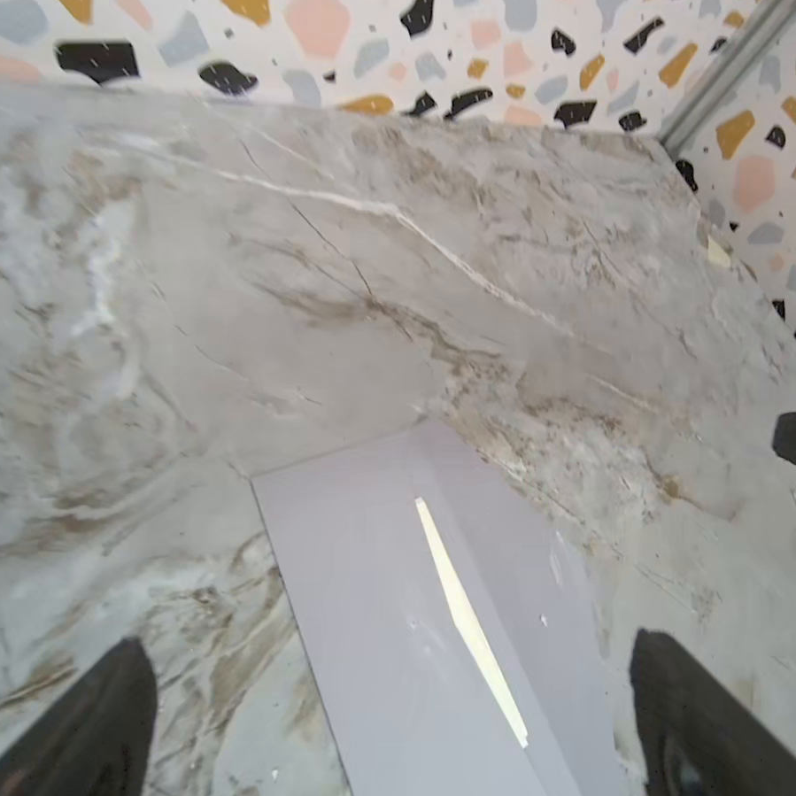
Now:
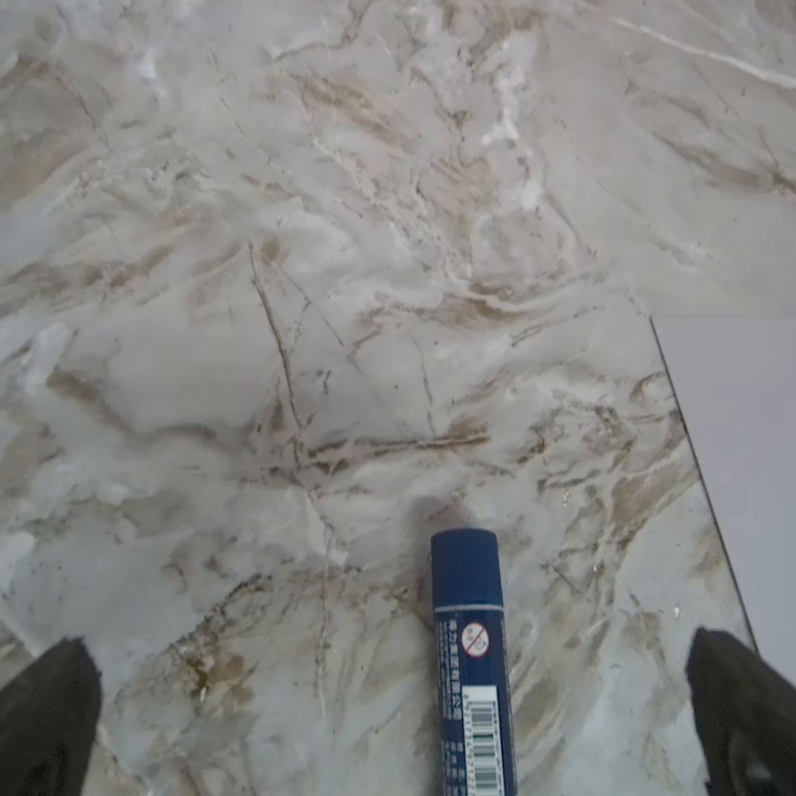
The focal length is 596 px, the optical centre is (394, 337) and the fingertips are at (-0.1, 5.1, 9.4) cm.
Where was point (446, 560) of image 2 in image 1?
out of view
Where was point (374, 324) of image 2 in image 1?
out of view
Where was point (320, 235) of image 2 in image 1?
out of view
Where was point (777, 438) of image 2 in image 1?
[367, 562]
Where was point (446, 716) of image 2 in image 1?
out of view
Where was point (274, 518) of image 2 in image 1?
out of view
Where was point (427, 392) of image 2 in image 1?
[2, 642]
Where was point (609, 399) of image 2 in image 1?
[209, 579]
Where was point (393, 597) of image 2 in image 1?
out of view
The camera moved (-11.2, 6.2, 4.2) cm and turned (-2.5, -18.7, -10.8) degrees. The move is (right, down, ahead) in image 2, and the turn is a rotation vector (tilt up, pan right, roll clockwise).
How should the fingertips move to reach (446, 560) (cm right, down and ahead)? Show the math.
Same point in image 1: out of view, so can't triangulate
Depth by eye ≈ 21.5 cm
Right of the camera ≈ 1.9 cm
Down from the camera ≈ 7.5 cm
From the fingertips = (right, down, depth) - fingertips = (1.9, 7.5, 21.5) - (-0.1, 5.1, 9.4) = (2.0, 2.4, 12.1) cm
Would the fingertips close on that exact spot? no
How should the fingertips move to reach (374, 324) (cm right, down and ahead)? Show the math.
Same point in image 1: out of view, so can't triangulate
Depth by eye ≈ 27.6 cm
Right of the camera = (x - centre x) × depth / focal length = (374 - 394) × 27.6 / 596 = -0.9 cm
Down from the camera = (y - centre y) × depth / focal length = (324 - 337) × 27.6 / 596 = -0.6 cm
From the fingertips = (right, down, depth) - fingertips = (-0.9, -0.6, 27.6) - (-0.1, 5.1, 9.4) = (-0.8, -5.7, 18.2) cm
Would the fingertips close on that exact spot? no
